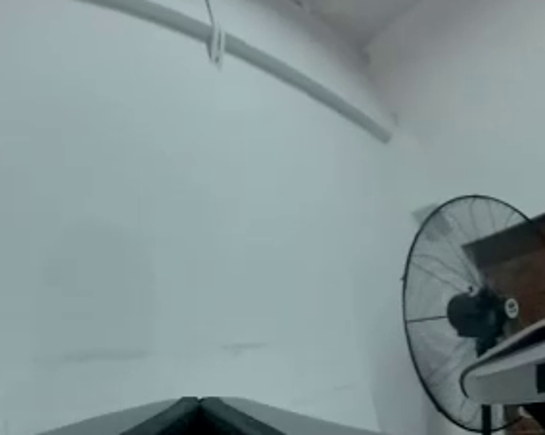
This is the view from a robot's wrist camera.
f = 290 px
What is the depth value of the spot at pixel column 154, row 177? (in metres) About 0.620 metres from the camera.
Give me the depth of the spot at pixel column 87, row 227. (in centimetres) 46.6 centimetres from the camera.
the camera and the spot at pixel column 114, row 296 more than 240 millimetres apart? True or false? true
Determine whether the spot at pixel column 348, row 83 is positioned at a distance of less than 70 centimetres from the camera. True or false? false
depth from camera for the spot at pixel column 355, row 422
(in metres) Roughly 0.722 metres.
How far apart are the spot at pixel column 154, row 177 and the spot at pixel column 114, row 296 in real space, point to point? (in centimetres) It comes to 29.2 centimetres.
